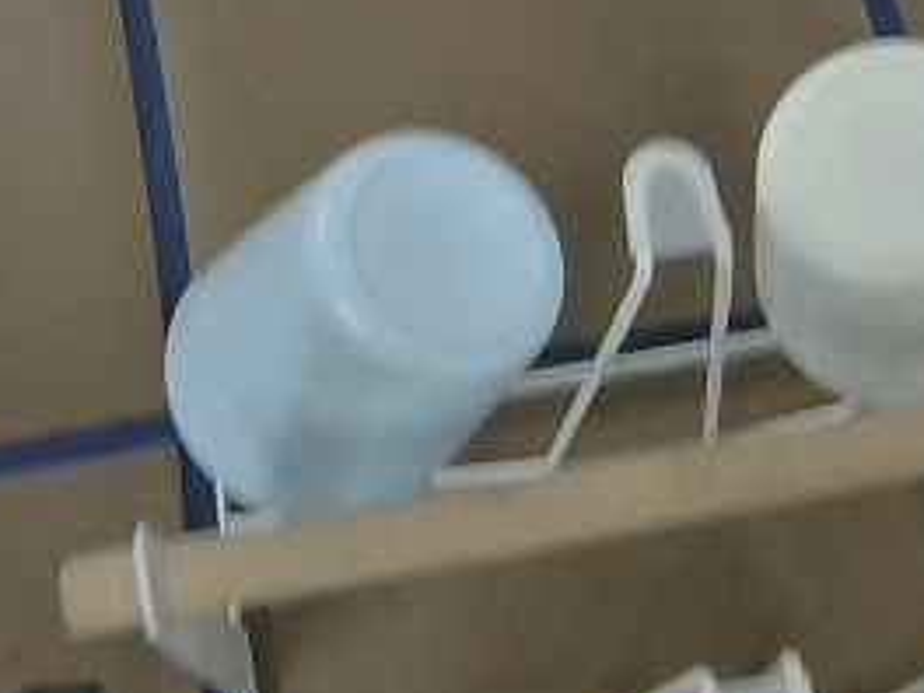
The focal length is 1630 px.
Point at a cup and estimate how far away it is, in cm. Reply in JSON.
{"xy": [372, 320], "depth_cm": 32.0}
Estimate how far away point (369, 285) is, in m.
0.321
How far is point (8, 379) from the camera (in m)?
0.477
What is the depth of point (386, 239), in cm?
32.5
